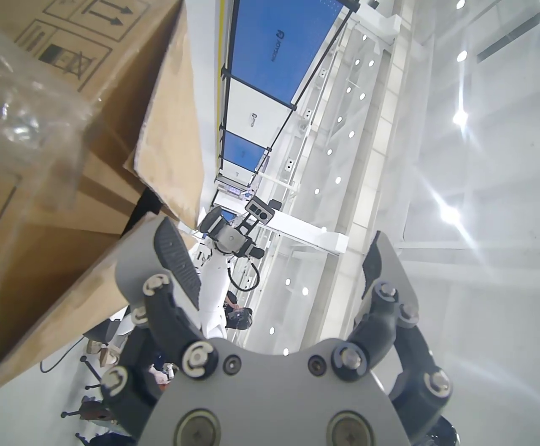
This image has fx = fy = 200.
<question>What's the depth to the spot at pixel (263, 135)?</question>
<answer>3.87 metres</answer>
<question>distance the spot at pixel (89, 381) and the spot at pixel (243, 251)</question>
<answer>3.20 metres</answer>
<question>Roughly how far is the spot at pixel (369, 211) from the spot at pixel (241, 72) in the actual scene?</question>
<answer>7.88 metres</answer>
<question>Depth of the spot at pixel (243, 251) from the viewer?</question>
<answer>0.42 metres</answer>
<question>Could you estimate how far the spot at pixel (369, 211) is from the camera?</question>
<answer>8.86 metres</answer>
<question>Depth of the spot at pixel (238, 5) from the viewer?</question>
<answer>1.88 metres</answer>
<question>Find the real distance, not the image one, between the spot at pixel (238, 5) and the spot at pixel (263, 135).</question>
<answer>2.06 metres</answer>
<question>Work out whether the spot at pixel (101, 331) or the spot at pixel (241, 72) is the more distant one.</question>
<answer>the spot at pixel (241, 72)</answer>
